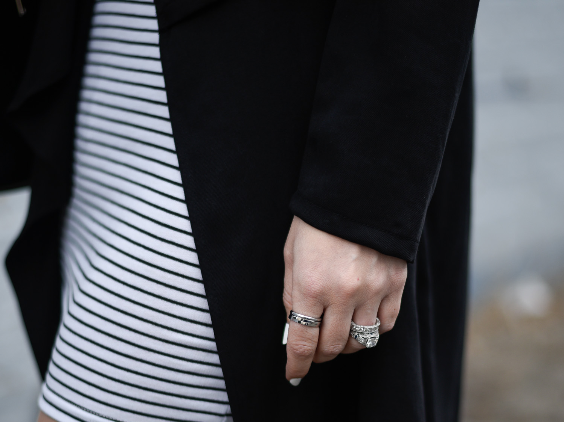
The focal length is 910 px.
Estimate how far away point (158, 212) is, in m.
0.768
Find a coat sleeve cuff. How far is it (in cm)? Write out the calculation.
Position in the image: (352, 229)
Edge pixels: (289, 203), (415, 253)
Size in pixels = √((415 - 289)² + (253 - 203)²) = 136 px
Actual size ≈ 10.5 cm
Depth = focal length · actual size / size in pixels = 910 · 10.5 / 136 = 70.3 cm
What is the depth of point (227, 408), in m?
0.793
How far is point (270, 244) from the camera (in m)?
0.762
